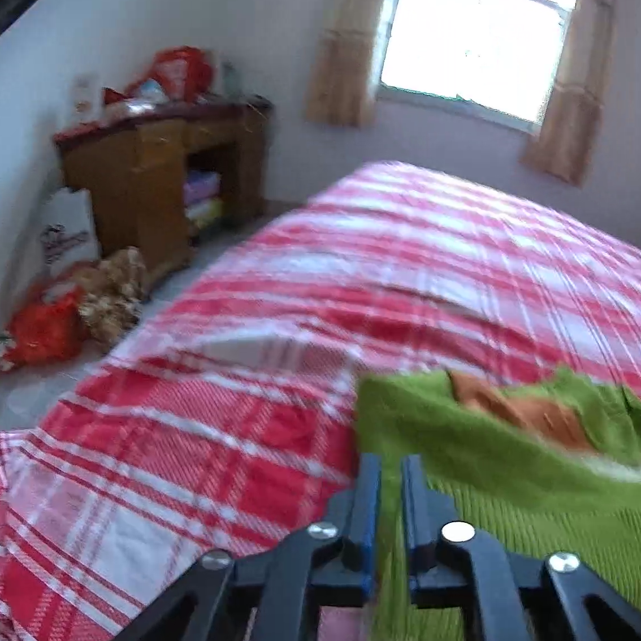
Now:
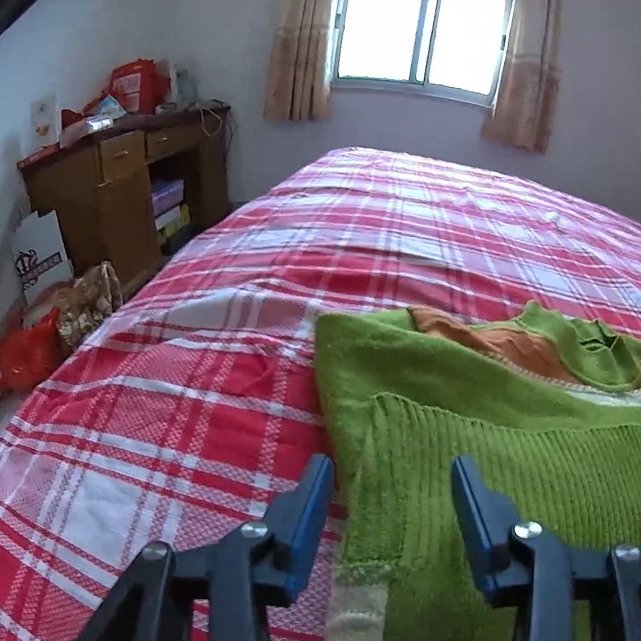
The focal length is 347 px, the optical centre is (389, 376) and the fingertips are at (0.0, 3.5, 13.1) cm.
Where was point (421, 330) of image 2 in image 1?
[460, 399]
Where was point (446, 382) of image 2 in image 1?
[480, 460]
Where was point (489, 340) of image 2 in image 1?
[522, 411]
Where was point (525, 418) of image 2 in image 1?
[548, 495]
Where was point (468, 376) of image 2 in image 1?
[500, 454]
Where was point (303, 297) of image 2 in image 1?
[343, 343]
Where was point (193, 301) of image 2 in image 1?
[230, 332]
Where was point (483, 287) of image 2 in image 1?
[517, 343]
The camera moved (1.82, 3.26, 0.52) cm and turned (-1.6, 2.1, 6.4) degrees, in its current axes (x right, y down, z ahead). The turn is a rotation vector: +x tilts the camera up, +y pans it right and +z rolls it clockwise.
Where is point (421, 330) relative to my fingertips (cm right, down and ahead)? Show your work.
In image 1: (460, 399)
Lens distortion: small
Corrected for the turn = (460, 399) rotated by (1.6, -2.1, -6.4) degrees = (448, 382)
Parallax in y = 382 - 330 = 52 px
Pixels from centre = 382 - 376 = 6 px
Depth = (focal length × move down - pixels from centre × move ahead) / parallax = (347 × 3.26 - 6 × 0.52) / 52 = (1131.22 - 3.12) / 52 = 1128.1 / 52 = 21.7 cm
Right of the camera = (x - centre x) × depth / focal length = (421 - 389) × 21.7 / 347 = 2.0 cm
Down from the camera = (y - centre y) × depth / focal length = (330 - 376) × 21.7 / 347 = -2.9 cm
Offset = (right, down, depth) - fingertips = (2.0, -2.9, 21.7) - (0.0, 3.5, 13.1) = (2.0, -6.4, 8.6) cm
Between the fingers? no
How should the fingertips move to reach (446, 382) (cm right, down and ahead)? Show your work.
In image 1: (480, 460)
Lens distortion: small
Corrected for the turn = (480, 460) rotated by (1.6, -2.1, -6.4) degrees = (474, 439)
Parallax in y = 439 - 382 = 57 px
Pixels from centre = 439 - 376 = 63 px
Depth = (focal length × move down - pixels from centre × move ahead) / parallax = (347 × 3.26 - 63 × 0.52) / 57 = (1131.22 - 32.76) / 57 = 1098.46 / 57 = 19.3 cm
Right of the camera = (x - centre x) × depth / focal length = (446 - 389) × 19.3 / 347 = 3.2 cm
Down from the camera = (y - centre y) × depth / focal length = (382 - 376) × 19.3 / 347 = 0.3 cm
Offset = (right, down, depth) - fingertips = (3.2, 0.3, 19.3) - (0.0, 3.5, 13.1) = (3.2, -3.2, 6.2) cm
Between the fingers? no
